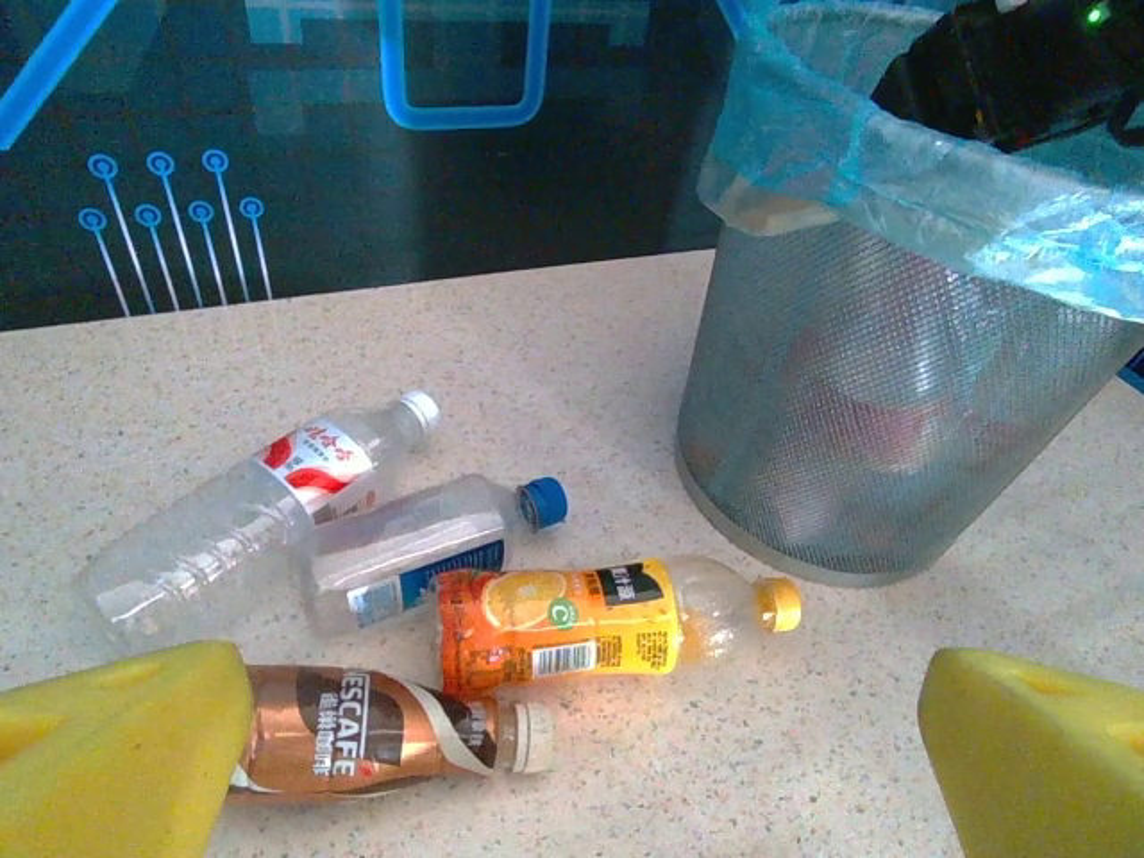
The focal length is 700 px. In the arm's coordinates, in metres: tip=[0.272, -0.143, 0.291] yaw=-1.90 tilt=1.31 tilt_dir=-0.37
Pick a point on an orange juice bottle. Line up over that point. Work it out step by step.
Orange juice bottle: at (581, 622)
Going straight down, the gripper lands: below the picture
Error right in the picture ~ 0.031 m
Error up in the picture ~ 0.149 m
Picture right, in the arm's axes = (cos(yaw), sin(yaw)) = (cos(-1.90), sin(-1.90)) = (-0.323, -0.946)
Picture up, in the arm's axes = (-sin(yaw), cos(yaw)) = (0.946, -0.323)
Move = error right * picture right + error up * picture up = 0.031 * (-0.323, -0.946) + 0.149 * (0.946, -0.323) = (0.131, -0.077) m
New position = tip + move = (0.272, -0.143) + (0.131, -0.077) = (0.403, -0.220) m
Length of the move = sqrt(0.131**2 + (-0.077)**2) = 0.152 m
Already lined up (within 0.02 m)? 0.152 >= 0.02, so no
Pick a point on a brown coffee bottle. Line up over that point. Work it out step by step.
Brown coffee bottle: at (358, 733)
Going straight down, the gripper lands: below the picture
Error right in the picture ~ -0.066 m
Error up in the picture ~ 0.086 m
Picture right, in the arm's axes = (cos(yaw), sin(yaw)) = (cos(-1.90), sin(-1.90)) = (-0.323, -0.946)
Picture up, in the arm's axes = (-sin(yaw), cos(yaw)) = (0.946, -0.323)
Move = error right * picture right + error up * picture up = -0.066 * (-0.323, -0.946) + 0.086 * (0.946, -0.323) = (0.103, 0.035) m
New position = tip + move = (0.272, -0.143) + (0.103, 0.035) = (0.375, -0.108) m
Length of the move = sqrt(0.103**2 + 0.035**2) = 0.109 m
Already lined up (within 0.02 m)? 0.109 >= 0.02, so no
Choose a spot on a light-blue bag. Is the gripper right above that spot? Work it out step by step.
Light-blue bag: at (894, 170)
Going straight down, the gripper lands: below the picture
Error right in the picture ~ 0.122 m
Error up in the picture ~ 0.221 m
Picture right, in the arm's axes = (cos(yaw), sin(yaw)) = (cos(-1.90), sin(-1.90)) = (-0.323, -0.946)
Picture up, in the arm's axes = (-sin(yaw), cos(yaw)) = (0.946, -0.323)
Move = error right * picture right + error up * picture up = 0.122 * (-0.323, -0.946) + 0.221 * (0.946, -0.323) = (0.170, -0.187) m
New position = tip + move = (0.272, -0.143) + (0.170, -0.187) = (0.442, -0.330) m
Length of the move = sqrt(0.170**2 + (-0.187)**2) = 0.253 m
Lined up (within 0.02 m)? 0.253 >= 0.02, so no
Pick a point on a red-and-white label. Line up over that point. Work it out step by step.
Red-and-white label: at (319, 463)
Going straight down, the gripper lands: below the picture
Error right in the picture ~ -0.122 m
Error up in the picture ~ 0.233 m
Picture right, in the arm's axes = (cos(yaw), sin(yaw)) = (cos(-1.90), sin(-1.90)) = (-0.323, -0.946)
Picture up, in the arm's axes = (-sin(yaw), cos(yaw)) = (0.946, -0.323)
Move = error right * picture right + error up * picture up = -0.122 * (-0.323, -0.946) + 0.233 * (0.946, -0.323) = (0.260, 0.040) m
New position = tip + move = (0.272, -0.143) + (0.260, 0.040) = (0.532, -0.103) m
Length of the move = sqrt(0.260**2 + 0.040**2) = 0.263 m
Already lined up (within 0.02 m)? 0.263 >= 0.02, so no
